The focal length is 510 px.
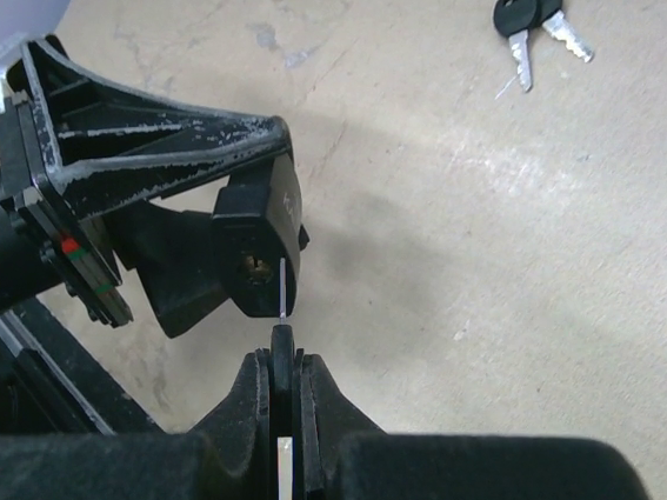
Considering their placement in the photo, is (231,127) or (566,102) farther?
(566,102)

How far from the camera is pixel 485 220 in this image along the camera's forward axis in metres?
0.254

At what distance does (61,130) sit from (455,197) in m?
0.182

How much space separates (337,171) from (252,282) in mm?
129

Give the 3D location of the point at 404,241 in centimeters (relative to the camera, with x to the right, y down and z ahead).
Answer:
(3.6, -0.4, 26.9)

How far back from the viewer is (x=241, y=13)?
38.2cm

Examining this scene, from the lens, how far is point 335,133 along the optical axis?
1.017 ft

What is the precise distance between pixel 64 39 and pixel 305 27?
0.299m

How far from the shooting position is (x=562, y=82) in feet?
0.847

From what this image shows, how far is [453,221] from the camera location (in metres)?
0.261

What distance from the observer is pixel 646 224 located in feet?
0.733

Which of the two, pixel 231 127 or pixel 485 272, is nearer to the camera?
pixel 231 127

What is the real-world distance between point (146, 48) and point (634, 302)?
399 mm

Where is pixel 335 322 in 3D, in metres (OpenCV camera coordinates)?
(0.001, 0.039, 0.272)

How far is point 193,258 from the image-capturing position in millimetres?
231

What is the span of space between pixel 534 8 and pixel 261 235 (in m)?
0.192

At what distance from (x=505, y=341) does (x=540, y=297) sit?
25 mm

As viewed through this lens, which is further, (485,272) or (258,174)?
(485,272)

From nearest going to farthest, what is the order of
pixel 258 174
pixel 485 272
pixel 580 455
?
pixel 580 455 < pixel 258 174 < pixel 485 272

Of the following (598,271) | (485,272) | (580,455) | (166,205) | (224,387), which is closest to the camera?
(580,455)

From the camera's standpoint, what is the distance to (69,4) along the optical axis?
0.524 meters

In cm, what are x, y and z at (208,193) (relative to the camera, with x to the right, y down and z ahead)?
(-8.5, -3.8, 34.1)

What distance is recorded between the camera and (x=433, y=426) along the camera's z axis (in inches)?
9.26
